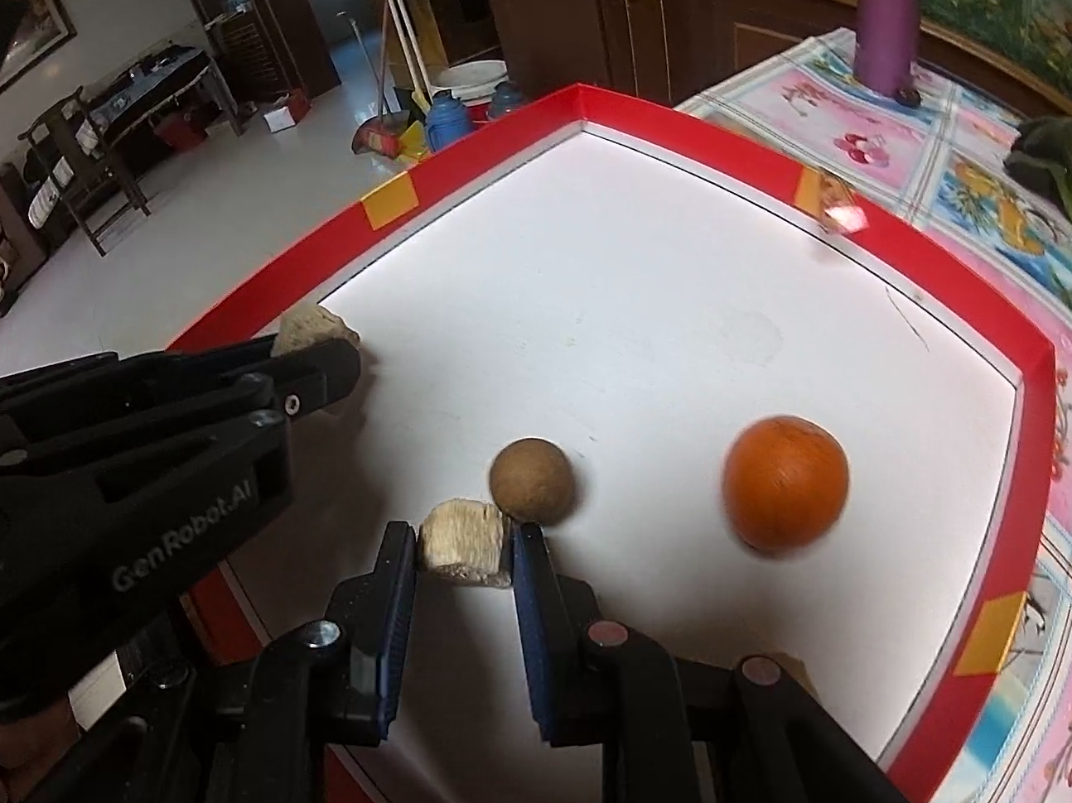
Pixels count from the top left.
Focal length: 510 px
Question: Which 3D move takes the beige chunk seen at (461, 538) to the red-rimmed white tray seen at (609, 276), stated as camera left/right, up/down and forward/back distances? Give it in cm.
Answer: right by 5.2, then up by 7.5, then forward by 5.9

Question: I'm curious, is the beige chunk narrower than 4 cm? Write 1 for yes and 0 for no.
Answer: 1

